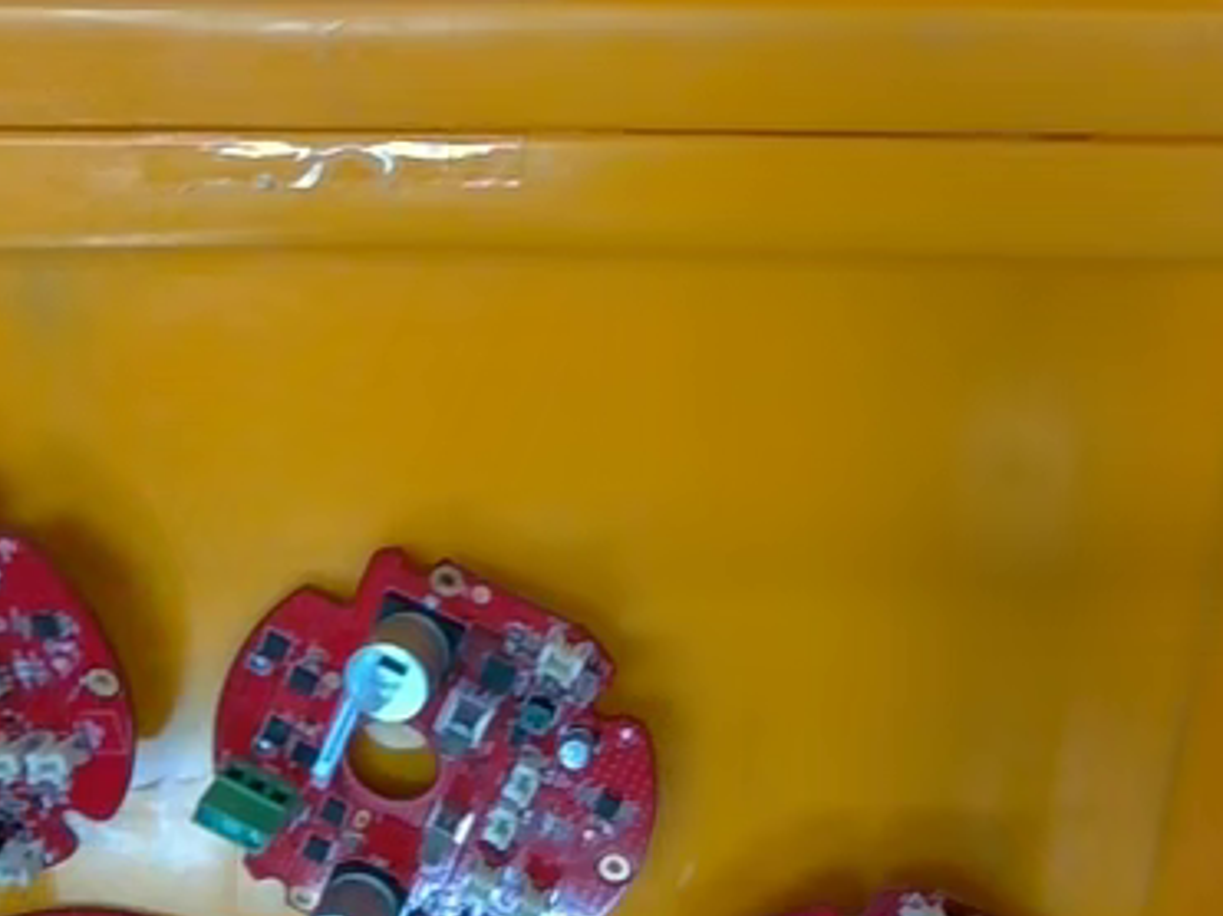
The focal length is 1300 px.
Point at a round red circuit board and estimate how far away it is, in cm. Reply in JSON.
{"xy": [515, 802], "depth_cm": 25.6}
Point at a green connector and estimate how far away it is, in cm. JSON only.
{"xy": [248, 808], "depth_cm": 25.7}
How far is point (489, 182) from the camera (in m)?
0.16
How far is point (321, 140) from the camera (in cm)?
15.9
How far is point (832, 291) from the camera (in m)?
0.23
